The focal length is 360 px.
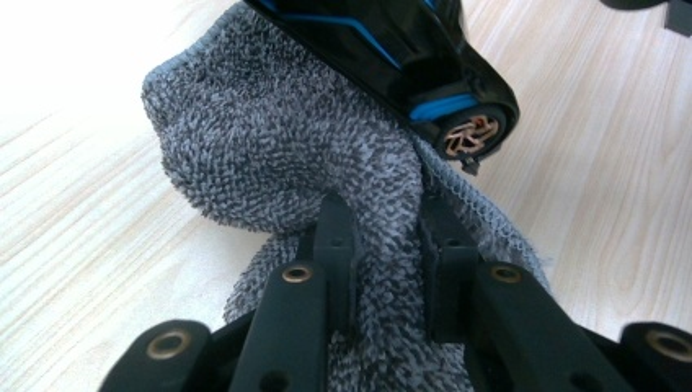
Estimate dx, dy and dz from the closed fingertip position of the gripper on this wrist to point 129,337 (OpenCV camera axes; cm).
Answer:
(-10.0, 5.2, 3.4)

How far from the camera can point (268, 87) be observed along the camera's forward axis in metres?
0.094

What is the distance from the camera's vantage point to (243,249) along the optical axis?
170mm

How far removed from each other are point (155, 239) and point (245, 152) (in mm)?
104

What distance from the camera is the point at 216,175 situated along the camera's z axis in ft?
0.306

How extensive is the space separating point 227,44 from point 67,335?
0.137 meters

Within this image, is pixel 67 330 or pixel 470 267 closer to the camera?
pixel 470 267

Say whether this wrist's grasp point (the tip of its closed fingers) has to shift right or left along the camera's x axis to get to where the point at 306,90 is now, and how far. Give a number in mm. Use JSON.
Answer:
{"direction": "left", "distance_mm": 20}

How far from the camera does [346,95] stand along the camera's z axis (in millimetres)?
88

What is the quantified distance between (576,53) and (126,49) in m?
0.314

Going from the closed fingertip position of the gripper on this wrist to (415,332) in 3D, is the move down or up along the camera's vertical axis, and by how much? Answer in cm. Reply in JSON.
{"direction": "down", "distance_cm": 2.1}

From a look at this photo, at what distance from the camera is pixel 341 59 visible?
0.078 meters

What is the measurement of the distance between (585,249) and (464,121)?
5.75 inches

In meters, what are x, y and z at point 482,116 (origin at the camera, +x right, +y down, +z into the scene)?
(0.037, -0.022, 0.097)

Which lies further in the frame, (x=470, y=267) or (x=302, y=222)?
(x=302, y=222)

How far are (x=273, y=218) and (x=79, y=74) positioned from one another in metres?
0.183

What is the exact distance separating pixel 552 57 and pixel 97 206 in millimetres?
307

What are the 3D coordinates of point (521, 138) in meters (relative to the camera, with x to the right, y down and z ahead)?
(0.110, -0.037, 0.222)

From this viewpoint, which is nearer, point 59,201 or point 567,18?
point 59,201

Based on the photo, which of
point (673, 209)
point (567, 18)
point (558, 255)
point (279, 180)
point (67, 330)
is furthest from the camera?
point (567, 18)

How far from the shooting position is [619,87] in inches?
10.05

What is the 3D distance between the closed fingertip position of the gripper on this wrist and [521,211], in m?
0.123

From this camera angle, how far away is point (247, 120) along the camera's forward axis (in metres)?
0.091

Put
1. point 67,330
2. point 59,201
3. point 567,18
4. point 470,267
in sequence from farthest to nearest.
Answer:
point 567,18 > point 59,201 > point 67,330 > point 470,267

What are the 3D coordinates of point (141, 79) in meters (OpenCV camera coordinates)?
(-0.119, -0.068, 0.205)

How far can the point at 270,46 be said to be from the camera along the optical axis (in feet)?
0.318

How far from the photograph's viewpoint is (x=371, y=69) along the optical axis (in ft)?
0.267
